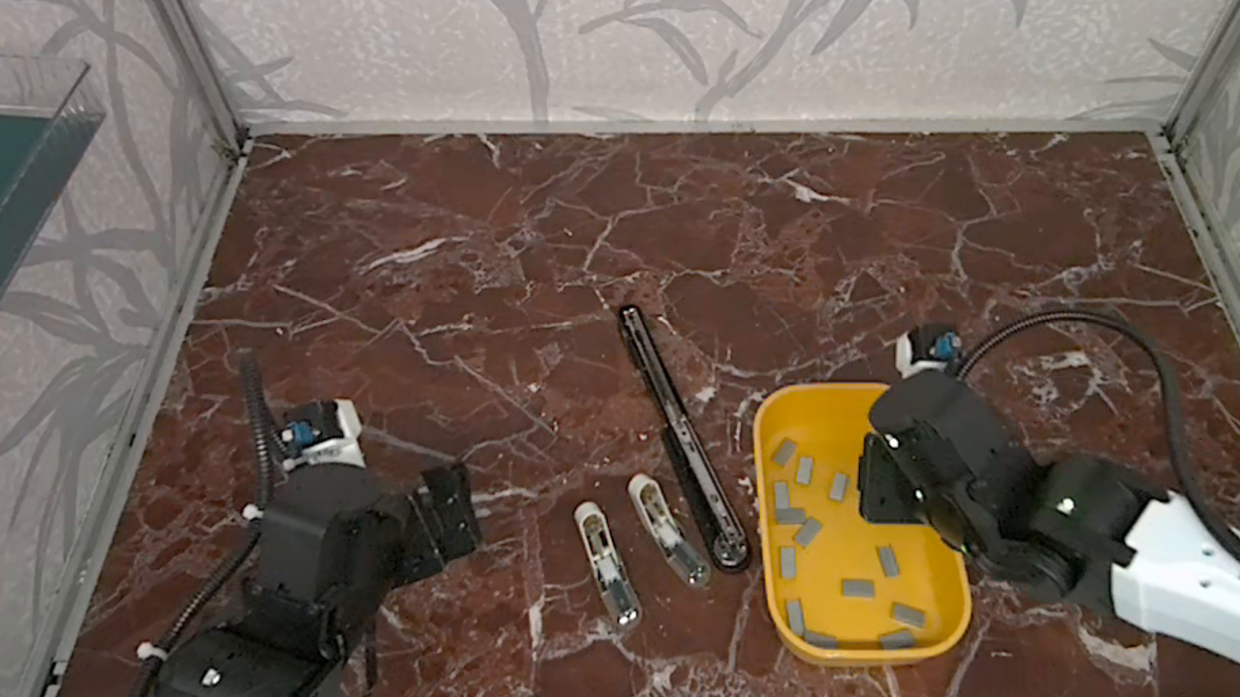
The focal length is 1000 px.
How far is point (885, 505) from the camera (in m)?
0.735
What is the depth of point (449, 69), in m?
1.217
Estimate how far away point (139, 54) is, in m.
1.081
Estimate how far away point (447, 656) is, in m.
0.847
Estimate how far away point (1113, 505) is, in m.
0.566
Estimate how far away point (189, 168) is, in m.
1.207
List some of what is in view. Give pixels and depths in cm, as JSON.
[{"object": "black stapler", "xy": [698, 478], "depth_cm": 91.7}]
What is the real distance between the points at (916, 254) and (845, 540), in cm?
34.9
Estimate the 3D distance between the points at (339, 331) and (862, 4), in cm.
68.6
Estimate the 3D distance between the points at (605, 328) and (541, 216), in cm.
17.6
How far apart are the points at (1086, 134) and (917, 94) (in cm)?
21.5
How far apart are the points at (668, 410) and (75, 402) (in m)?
0.577
